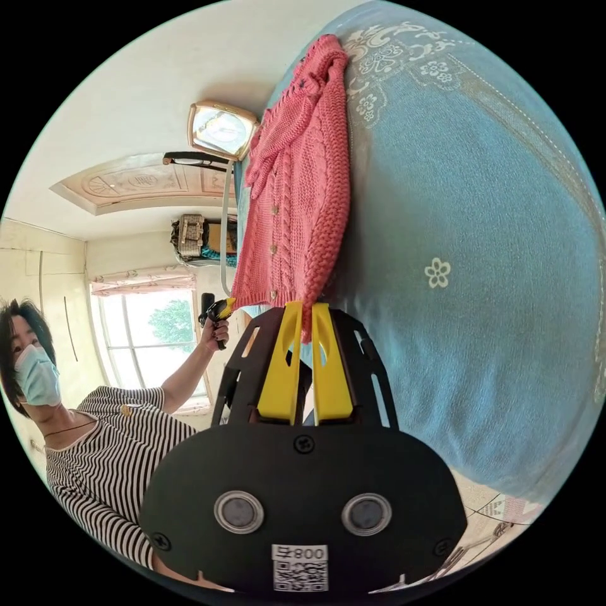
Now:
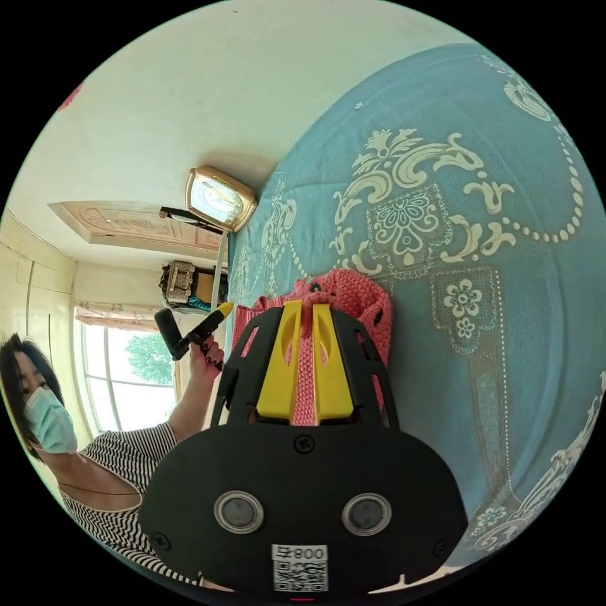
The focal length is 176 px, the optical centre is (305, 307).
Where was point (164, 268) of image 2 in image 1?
[174, 224]
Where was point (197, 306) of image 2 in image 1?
[210, 257]
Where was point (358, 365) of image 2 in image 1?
on the gripper
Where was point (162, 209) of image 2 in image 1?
[165, 156]
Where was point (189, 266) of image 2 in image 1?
[198, 218]
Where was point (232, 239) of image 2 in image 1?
[238, 169]
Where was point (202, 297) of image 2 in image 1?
[215, 247]
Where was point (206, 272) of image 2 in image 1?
[215, 222]
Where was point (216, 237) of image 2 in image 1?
[221, 178]
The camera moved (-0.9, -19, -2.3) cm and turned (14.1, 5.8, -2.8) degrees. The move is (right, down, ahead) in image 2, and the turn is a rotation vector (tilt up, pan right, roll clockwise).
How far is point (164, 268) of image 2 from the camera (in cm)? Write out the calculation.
In image 1: (174, 224)
Lens distortion: too large to triangulate
Depth by eye ≈ 165.7 cm
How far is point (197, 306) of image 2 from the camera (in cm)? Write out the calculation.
In image 1: (210, 257)
Lens distortion: too large to triangulate
Depth by eye ≈ 191.9 cm
